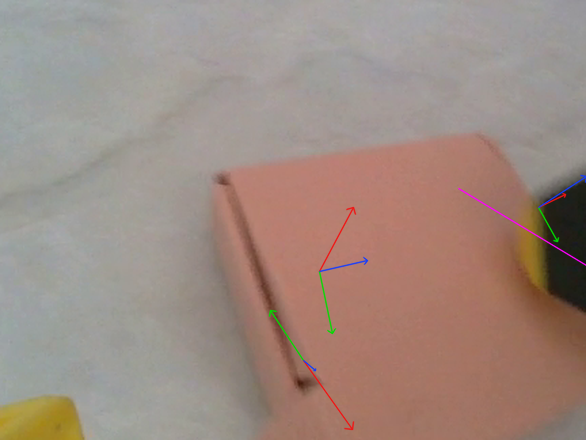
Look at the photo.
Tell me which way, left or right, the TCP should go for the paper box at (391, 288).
Right.
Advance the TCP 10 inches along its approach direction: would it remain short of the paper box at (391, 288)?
No.
